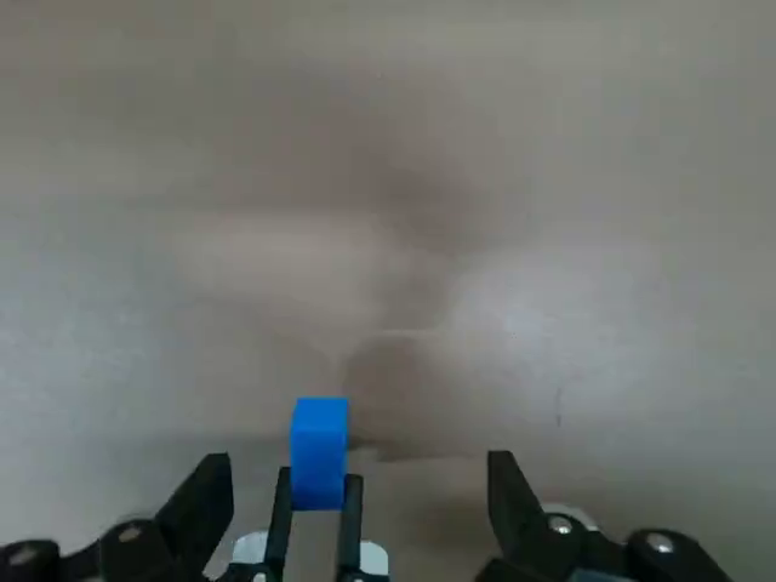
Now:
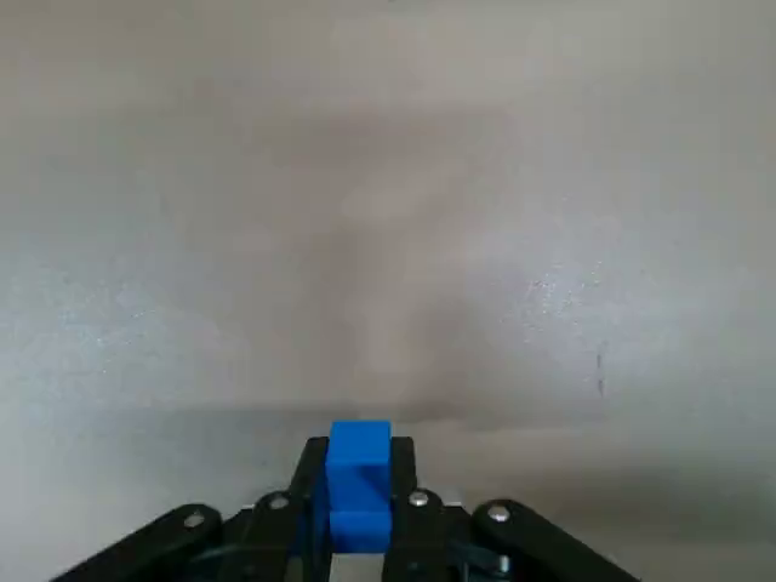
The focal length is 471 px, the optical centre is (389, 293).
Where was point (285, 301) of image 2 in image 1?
[274, 329]
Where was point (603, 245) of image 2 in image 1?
[565, 293]
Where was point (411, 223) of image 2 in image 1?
[394, 265]
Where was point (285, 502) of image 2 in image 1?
on the gripper
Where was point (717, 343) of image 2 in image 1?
[665, 386]
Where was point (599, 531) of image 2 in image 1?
hidden
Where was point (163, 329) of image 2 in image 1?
[157, 349]
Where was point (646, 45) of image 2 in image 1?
[604, 124]
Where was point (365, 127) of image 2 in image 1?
[357, 178]
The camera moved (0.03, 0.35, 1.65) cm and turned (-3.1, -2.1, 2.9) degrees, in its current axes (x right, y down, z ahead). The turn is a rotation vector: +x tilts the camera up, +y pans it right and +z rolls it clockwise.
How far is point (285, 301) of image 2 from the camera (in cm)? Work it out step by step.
Match in image 1: (274, 329)
Lens distortion: small
Without the rotation = (274, 329) rotated by (3.1, 2.1, -2.9) degrees = (294, 309)
Shift in x = 294 - 285 = 9 px, too small to triangulate
Estimated depth: about 17.9 cm
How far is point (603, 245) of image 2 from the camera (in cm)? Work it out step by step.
Match in image 1: (565, 293)
Lens distortion: small
Without the rotation = (565, 293) rotated by (3.1, 2.1, -2.9) degrees = (584, 258)
Shift in x = 584 - 603 = -19 px
Pixels from centre = 584 - 389 = 195 px
Depth = (focal length * move right - pixels from centre * move ahead) / shift = (471 * 0.03 - 195 * 1.65) / (-19) = (14.13 - 321.75) / (-19) = -307.62 / (-19) = 16.2 cm
